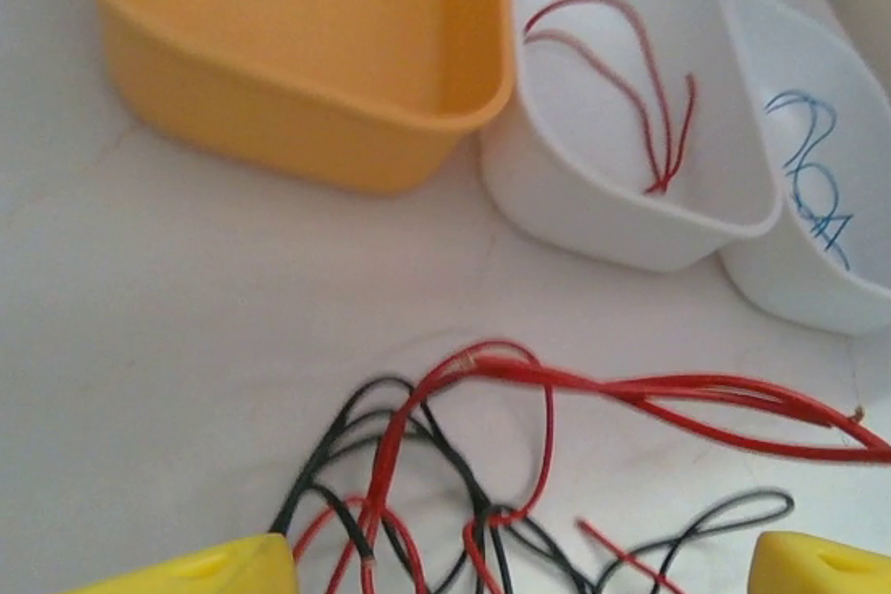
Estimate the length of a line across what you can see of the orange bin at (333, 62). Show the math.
Physical size ≈ 15.1 cm
Edge pixels: (110, 67), (511, 67)
Apparent size = 511 − 110 = 401 px
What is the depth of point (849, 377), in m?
0.414
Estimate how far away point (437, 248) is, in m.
0.296
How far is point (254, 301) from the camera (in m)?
0.243
